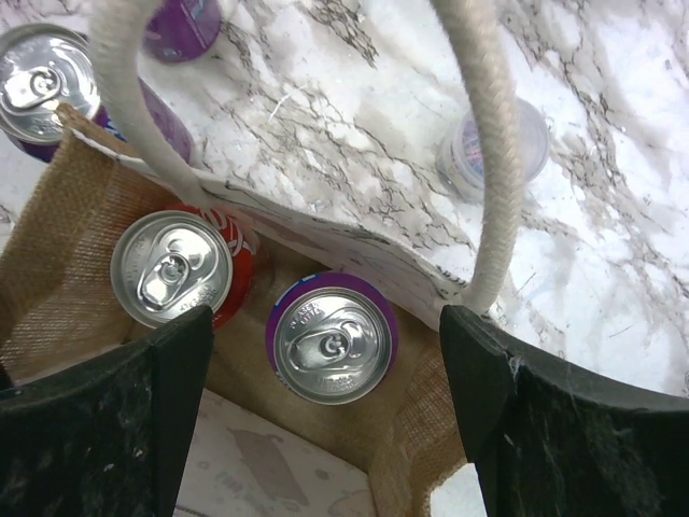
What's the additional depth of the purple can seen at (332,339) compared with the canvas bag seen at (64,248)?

3 centimeters

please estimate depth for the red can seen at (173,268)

19 centimeters

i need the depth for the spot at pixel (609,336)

32 centimeters

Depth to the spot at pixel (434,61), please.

31 centimeters

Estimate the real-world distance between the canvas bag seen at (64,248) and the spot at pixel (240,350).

16 centimeters

